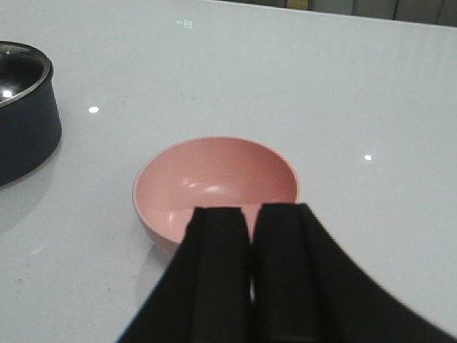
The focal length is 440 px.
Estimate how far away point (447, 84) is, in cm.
62.7
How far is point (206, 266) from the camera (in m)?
0.088
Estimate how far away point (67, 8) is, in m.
0.870
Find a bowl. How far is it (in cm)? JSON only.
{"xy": [208, 172], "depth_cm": 41.0}
